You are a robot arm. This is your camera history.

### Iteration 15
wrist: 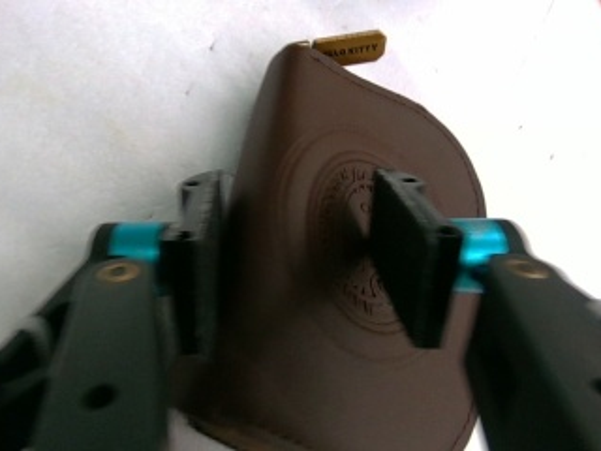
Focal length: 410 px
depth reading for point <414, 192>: 0.097 m
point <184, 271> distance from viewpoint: 0.075 m

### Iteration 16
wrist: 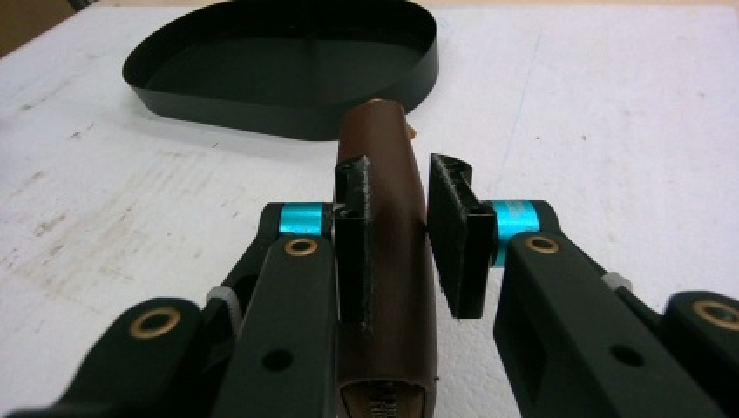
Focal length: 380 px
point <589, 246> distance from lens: 0.180 m
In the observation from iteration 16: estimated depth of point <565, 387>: 0.055 m

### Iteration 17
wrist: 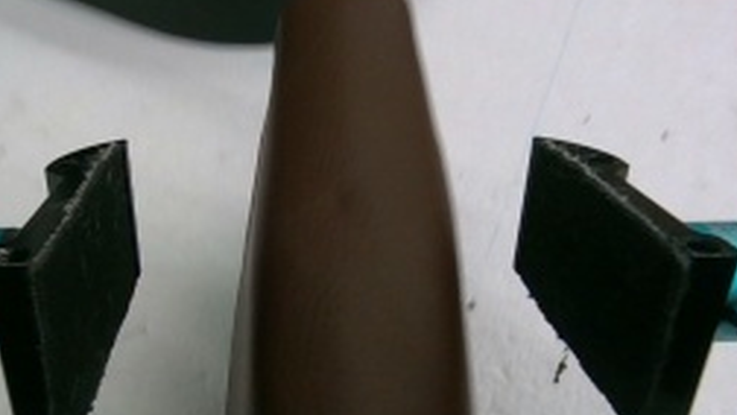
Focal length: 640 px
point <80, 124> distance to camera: 0.197 m
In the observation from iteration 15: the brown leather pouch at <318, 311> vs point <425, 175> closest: the brown leather pouch at <318, 311>
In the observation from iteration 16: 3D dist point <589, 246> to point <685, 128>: 0.103 m
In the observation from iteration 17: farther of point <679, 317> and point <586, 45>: point <586, 45>
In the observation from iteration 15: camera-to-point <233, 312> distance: 0.089 m
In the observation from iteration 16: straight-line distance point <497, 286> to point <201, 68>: 0.351 m
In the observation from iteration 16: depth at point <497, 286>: 0.176 m
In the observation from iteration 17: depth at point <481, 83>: 0.232 m
